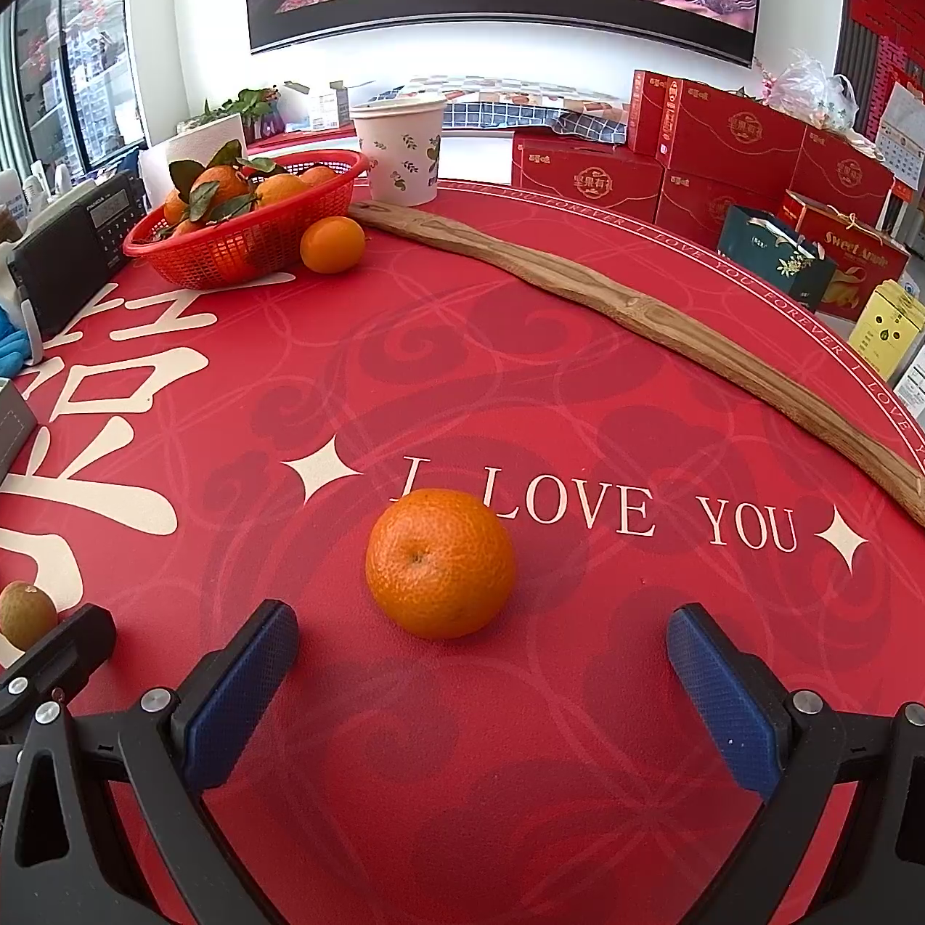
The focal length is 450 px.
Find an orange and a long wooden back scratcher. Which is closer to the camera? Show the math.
Orange: pixel (441, 563), depth ≈ 9.0 cm
Long wooden back scratcher: pixel (695, 345), depth ≈ 17.2 cm
Depths: 9.0 < 17.2
Closer to the camera: orange
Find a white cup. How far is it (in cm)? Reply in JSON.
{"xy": [401, 152], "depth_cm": 24.5}
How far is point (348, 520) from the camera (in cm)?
13.0
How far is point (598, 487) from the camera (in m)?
0.138
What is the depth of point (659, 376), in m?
0.171
